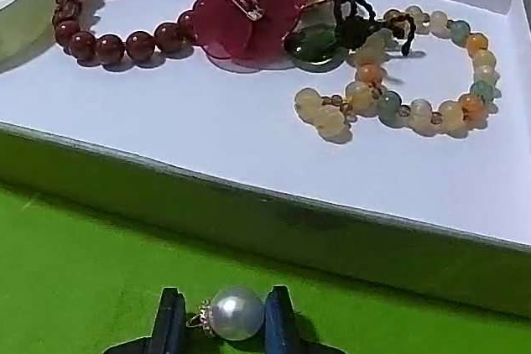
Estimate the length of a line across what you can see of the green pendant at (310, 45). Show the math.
Physical size: about 1.9 cm
Opposite edges: (286, 51), (336, 39)
Size in pixels = sqrt((336 - 286)^2 + (51 - 39)^2) = 51 px
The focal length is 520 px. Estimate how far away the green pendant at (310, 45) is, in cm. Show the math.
Distance from the camera = focal length * physical size / size in pixels = 520 * 1.9 / 51 = 19.4 cm
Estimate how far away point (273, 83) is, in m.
0.185
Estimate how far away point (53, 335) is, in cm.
12.7
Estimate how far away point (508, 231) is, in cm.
14.0
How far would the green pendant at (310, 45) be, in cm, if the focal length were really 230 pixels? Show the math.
Distance from the camera = focal length * physical size / size in pixels = 230 * 1.9 / 51 = 8.6 cm
